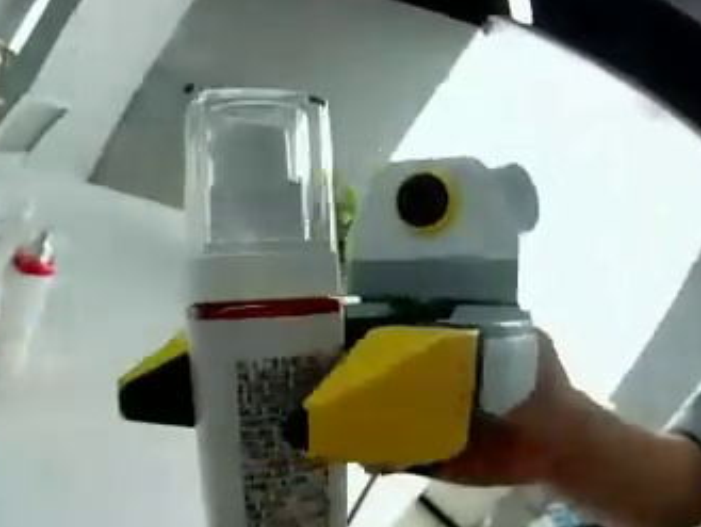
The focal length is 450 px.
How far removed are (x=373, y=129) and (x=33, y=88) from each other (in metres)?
2.054

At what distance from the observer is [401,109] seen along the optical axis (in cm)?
266.3

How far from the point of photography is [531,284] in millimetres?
2298

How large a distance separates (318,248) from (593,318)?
2443mm

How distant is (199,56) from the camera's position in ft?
10.640

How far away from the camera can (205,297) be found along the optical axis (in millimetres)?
79

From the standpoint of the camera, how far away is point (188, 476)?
389mm

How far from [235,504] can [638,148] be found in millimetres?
2778

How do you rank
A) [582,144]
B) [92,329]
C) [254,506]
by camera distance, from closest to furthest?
[254,506] < [92,329] < [582,144]

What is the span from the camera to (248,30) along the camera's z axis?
3132 millimetres

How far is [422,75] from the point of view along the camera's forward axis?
265.0 centimetres

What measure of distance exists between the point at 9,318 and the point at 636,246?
8.463 ft

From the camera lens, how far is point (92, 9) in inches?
81.20

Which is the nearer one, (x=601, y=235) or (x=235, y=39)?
(x=601, y=235)

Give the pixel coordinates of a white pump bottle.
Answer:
(265, 464)

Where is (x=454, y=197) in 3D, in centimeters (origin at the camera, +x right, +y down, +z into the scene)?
(4.2, -2.7, 17.7)

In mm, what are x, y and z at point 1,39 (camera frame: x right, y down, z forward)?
(-4017, -3083, 3840)

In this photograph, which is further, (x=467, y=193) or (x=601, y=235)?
(x=601, y=235)
